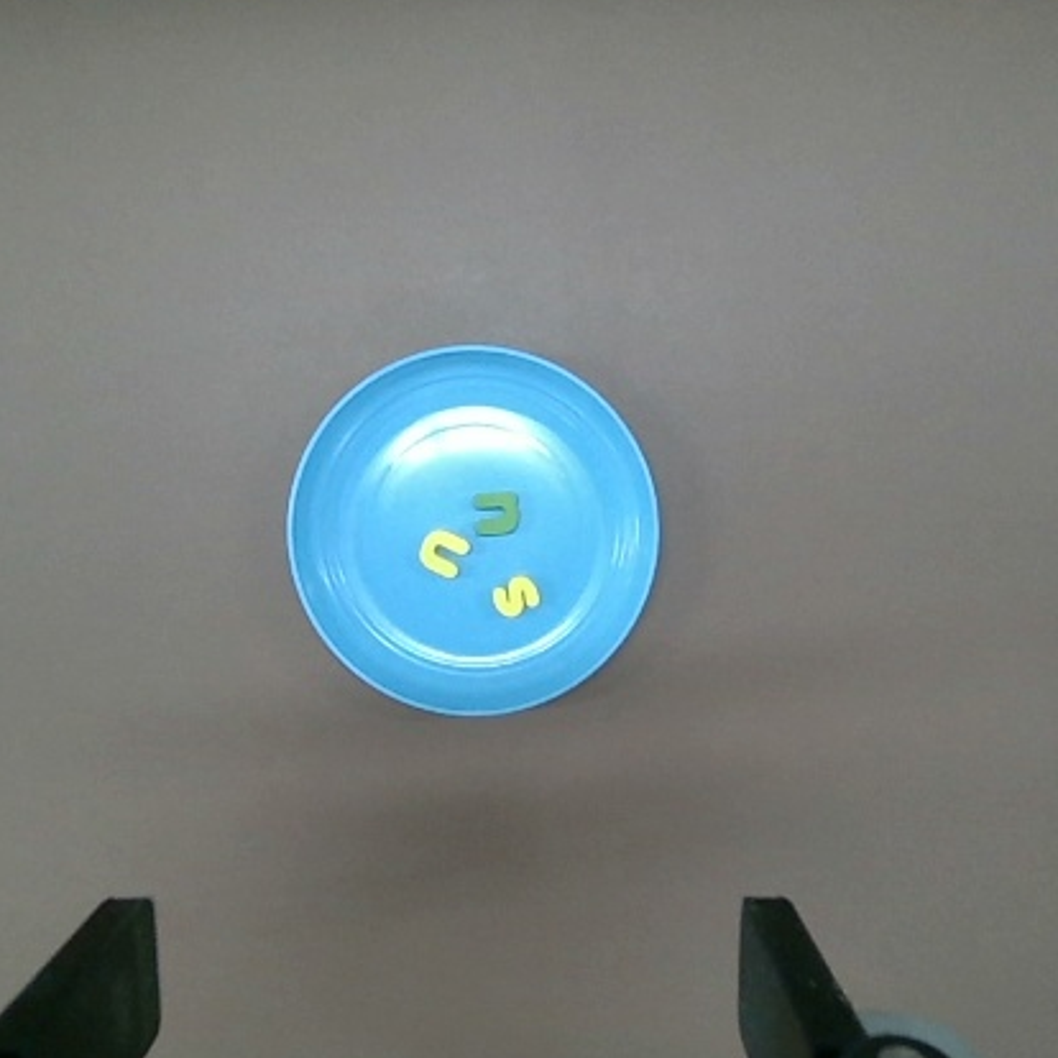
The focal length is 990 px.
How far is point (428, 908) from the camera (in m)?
0.566
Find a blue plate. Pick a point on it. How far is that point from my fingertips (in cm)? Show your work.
Where the fingertips would meet: pixel (451, 920), depth ≈ 16.4 cm
Blue plate: pixel (474, 507), depth ≈ 54.4 cm
Forward = object depth − fingertip depth = 54.4 − 16.4 = 38.0 cm
Right of the fingertips ≈ -1.2 cm
Down from the fingertips ≈ -8.3 cm
Total distance = √(forward² + right² + down²) = √(38.0² + (-1.2)² + (-8.3)²) = 38.9 cm
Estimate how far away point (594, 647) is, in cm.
53.3
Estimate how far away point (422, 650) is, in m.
0.546
